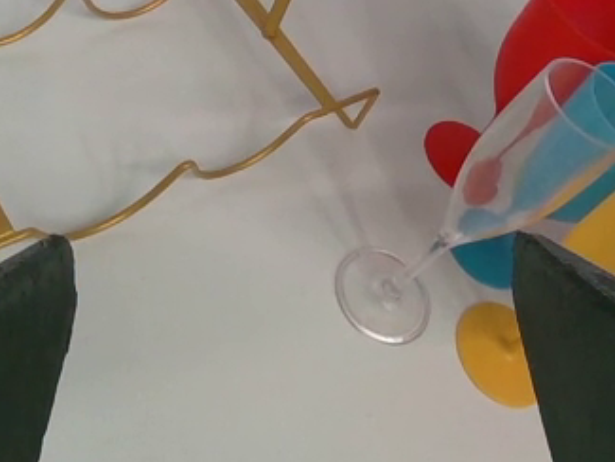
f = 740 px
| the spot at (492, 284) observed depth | 21 inches |
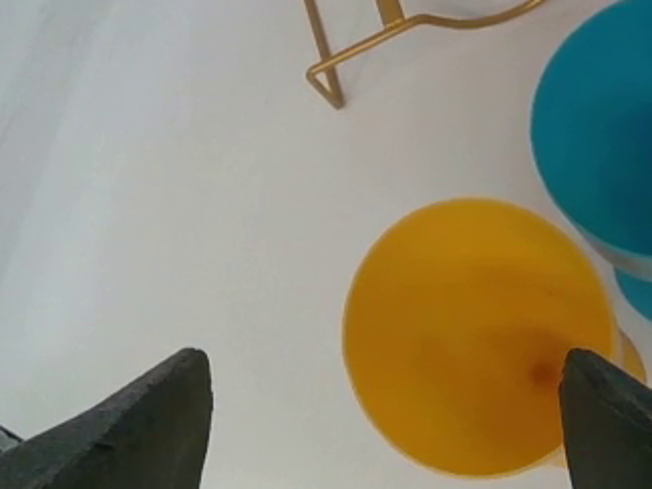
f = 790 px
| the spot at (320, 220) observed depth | 18 inches |
